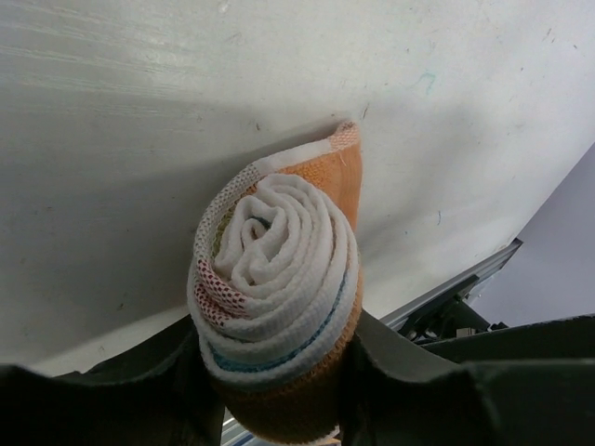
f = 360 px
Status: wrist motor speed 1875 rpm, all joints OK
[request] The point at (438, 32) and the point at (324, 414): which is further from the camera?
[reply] point at (438, 32)
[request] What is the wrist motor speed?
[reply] The wrist motor speed is 1875 rpm.
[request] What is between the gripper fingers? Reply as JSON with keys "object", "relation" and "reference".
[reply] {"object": "rolled towel", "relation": "between", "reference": "gripper fingers"}
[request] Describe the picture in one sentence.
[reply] A rolled-up orange and white towel is held between dark gripper fingers above a scuffed white surface.
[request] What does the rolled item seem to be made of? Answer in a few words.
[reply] Woven cloth, like terry fabric
